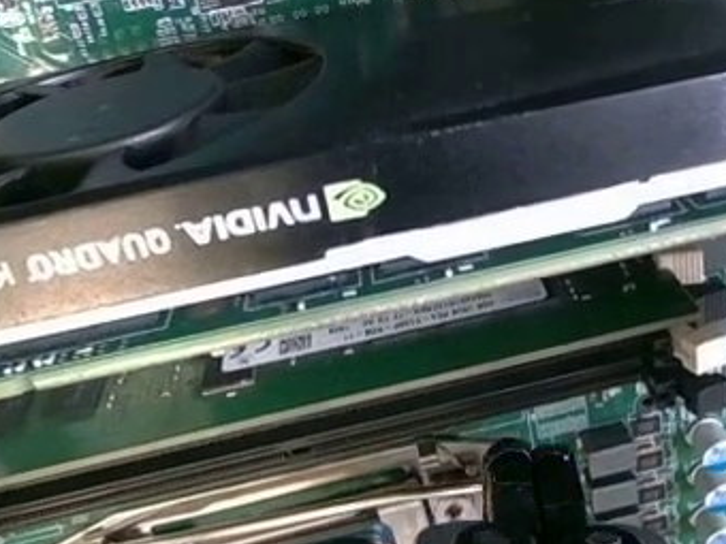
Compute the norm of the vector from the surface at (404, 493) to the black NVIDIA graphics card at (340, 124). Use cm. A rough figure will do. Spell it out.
twelve centimetres
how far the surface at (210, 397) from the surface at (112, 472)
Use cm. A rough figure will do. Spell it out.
five centimetres
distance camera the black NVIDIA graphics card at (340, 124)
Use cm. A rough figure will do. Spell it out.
seven centimetres
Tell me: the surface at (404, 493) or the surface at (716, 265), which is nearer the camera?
the surface at (716, 265)
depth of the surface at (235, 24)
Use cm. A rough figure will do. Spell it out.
thirteen centimetres
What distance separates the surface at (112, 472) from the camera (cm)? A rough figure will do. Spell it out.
seventeen centimetres
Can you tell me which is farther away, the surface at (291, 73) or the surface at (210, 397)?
the surface at (210, 397)
